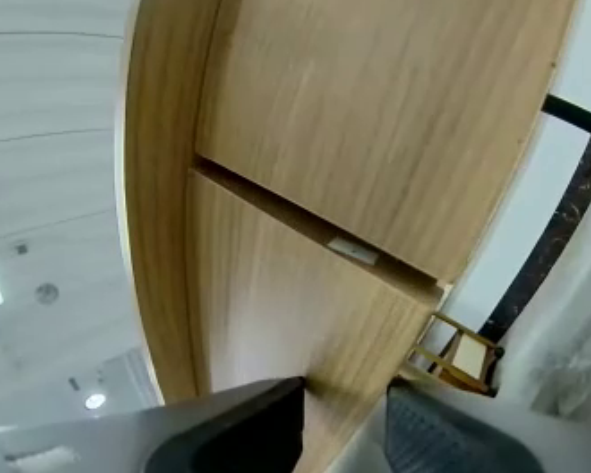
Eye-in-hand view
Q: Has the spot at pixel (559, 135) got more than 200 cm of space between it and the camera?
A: no
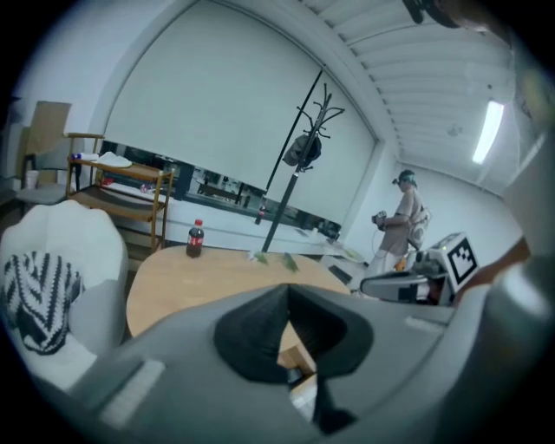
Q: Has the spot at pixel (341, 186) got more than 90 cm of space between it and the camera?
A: yes
